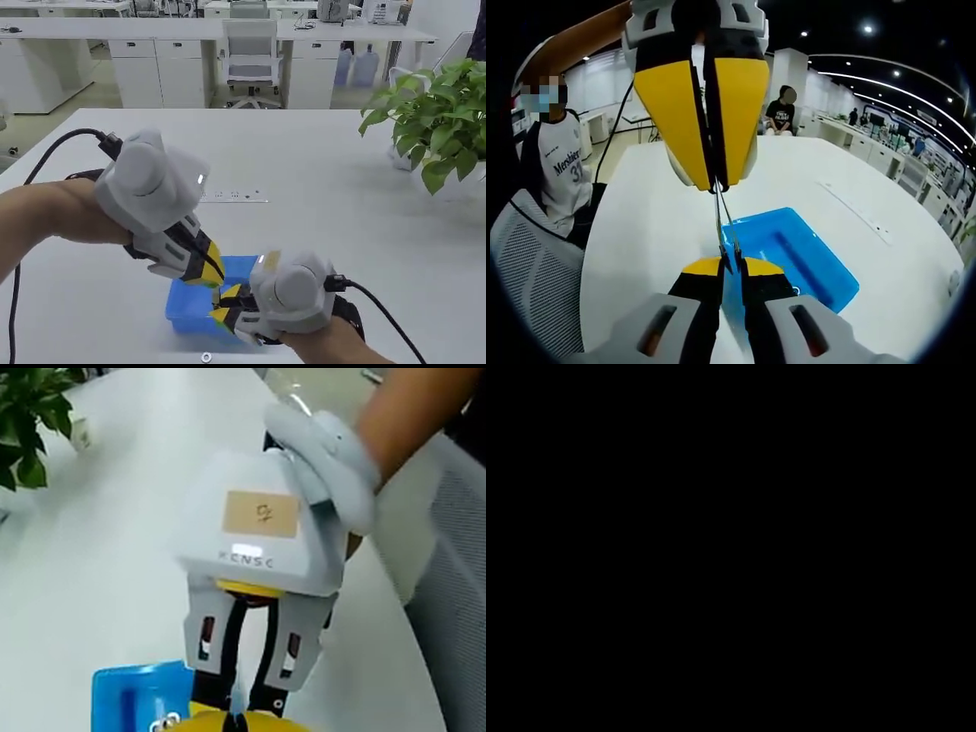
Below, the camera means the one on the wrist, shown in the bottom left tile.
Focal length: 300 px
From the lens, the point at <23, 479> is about 43.5 centimetres away.
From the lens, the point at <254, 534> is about 10.5 centimetres away.
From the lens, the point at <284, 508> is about 10.6 centimetres away.
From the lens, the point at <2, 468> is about 39.2 centimetres away.
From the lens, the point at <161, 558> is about 40.6 centimetres away.
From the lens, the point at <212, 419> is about 67.3 centimetres away.
